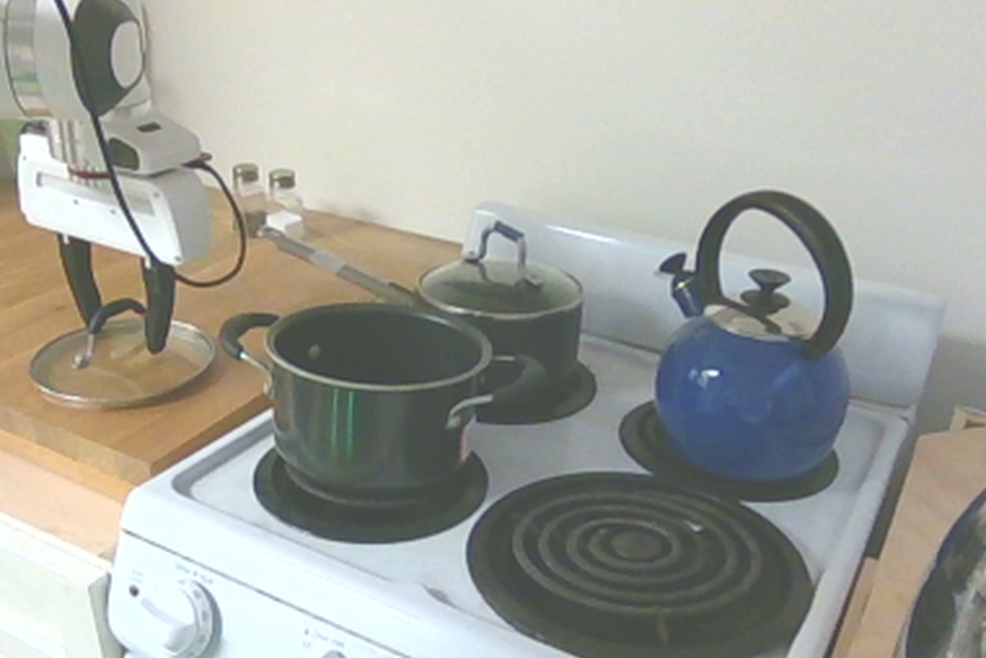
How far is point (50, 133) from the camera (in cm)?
83.2
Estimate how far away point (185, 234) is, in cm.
84.0
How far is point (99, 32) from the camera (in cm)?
71.2
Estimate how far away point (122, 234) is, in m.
0.87
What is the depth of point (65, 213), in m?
0.90
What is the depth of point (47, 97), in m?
0.72
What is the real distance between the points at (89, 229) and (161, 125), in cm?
11.7
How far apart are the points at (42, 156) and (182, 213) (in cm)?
15.6
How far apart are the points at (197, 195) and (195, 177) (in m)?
0.01
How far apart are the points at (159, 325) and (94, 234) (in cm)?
9.5
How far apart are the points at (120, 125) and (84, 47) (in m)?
0.12
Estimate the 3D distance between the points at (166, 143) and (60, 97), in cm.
11.5
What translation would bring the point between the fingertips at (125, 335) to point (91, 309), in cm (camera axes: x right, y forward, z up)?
-3.4, 0.8, 2.5
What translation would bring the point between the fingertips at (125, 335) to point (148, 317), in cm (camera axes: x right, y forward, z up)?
3.4, -4.5, 1.3
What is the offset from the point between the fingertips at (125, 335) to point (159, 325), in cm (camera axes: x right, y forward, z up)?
4.2, -4.2, 0.6
